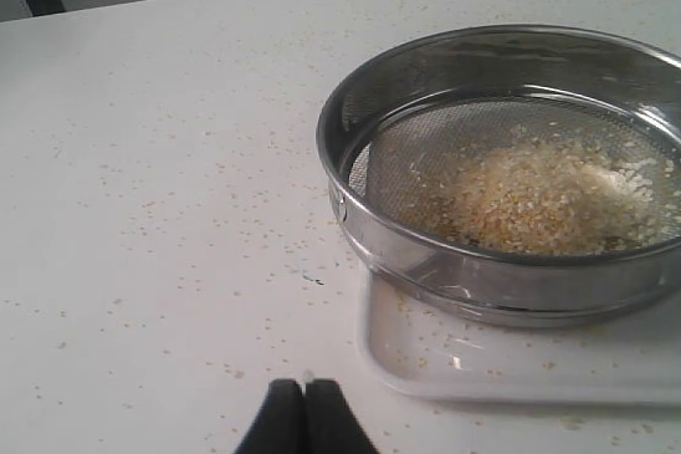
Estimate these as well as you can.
Taking the gripper as zero, is the sieve's sideways error toward the camera's right or left? right
Hit the sieve from its right side, as seen in the image: would it move toward the picture's middle? yes
